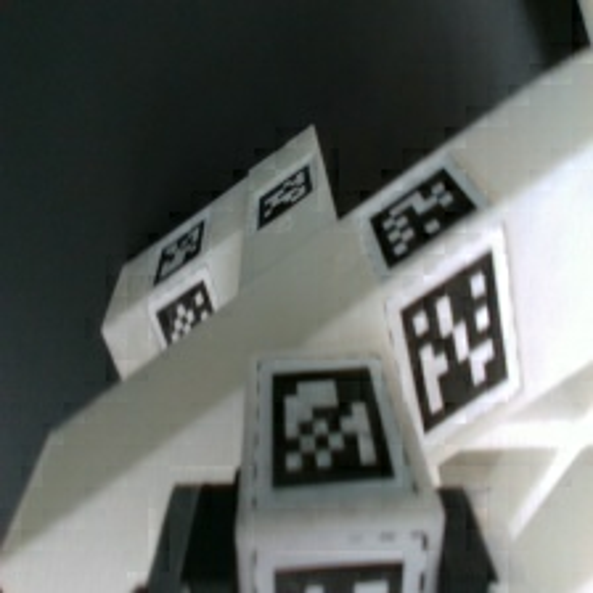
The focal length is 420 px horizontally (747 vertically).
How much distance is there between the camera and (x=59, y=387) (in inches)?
7.76

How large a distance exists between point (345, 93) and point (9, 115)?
0.137 m

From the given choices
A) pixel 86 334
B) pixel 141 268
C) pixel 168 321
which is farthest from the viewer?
pixel 86 334

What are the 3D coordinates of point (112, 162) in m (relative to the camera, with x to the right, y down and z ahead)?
(-0.079, -0.030, 0.176)

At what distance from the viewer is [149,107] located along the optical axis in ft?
0.564

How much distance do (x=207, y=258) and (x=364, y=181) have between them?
0.250ft

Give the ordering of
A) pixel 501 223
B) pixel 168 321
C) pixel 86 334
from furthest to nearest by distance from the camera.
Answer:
1. pixel 86 334
2. pixel 168 321
3. pixel 501 223

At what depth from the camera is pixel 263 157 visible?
180 mm

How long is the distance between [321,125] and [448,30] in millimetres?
57

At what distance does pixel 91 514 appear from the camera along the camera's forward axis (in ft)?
0.327

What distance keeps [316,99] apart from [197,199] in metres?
0.057

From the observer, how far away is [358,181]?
0.186 metres

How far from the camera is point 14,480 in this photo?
206mm

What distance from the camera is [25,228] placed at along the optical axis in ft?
0.588

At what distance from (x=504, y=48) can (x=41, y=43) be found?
0.188 metres

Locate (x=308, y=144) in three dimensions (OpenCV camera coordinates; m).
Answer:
(0.003, -0.033, 0.165)

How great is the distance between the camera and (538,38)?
0.178 metres

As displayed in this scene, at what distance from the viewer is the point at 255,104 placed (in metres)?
0.175

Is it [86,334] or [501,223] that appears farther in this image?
[86,334]

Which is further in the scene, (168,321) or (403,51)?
(403,51)

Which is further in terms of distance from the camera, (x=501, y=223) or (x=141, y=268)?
(x=141, y=268)

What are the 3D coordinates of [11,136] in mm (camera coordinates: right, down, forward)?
(-118, -36, 171)

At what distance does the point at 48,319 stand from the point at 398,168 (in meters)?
0.162
